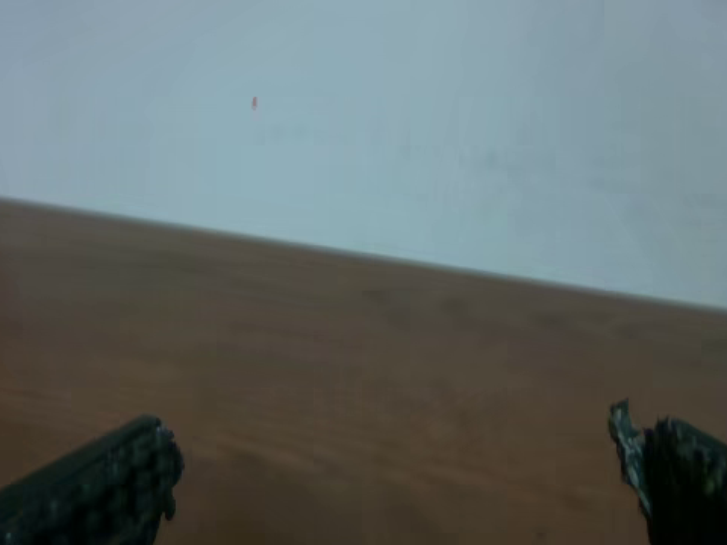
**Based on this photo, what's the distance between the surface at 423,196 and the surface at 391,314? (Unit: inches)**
Roughly 6.5in.

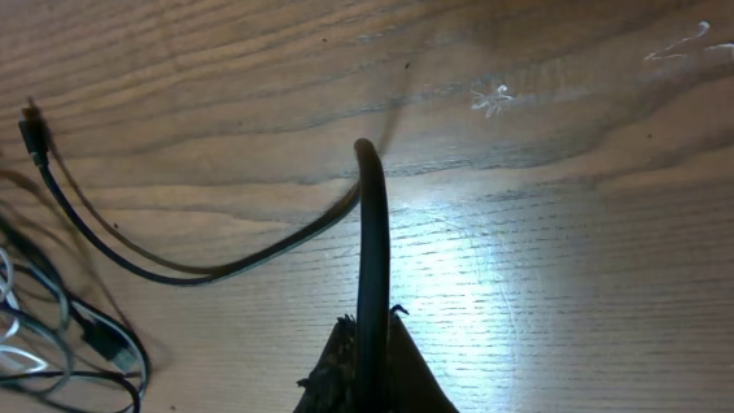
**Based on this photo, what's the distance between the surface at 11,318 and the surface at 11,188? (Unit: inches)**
Roughly 4.9in.

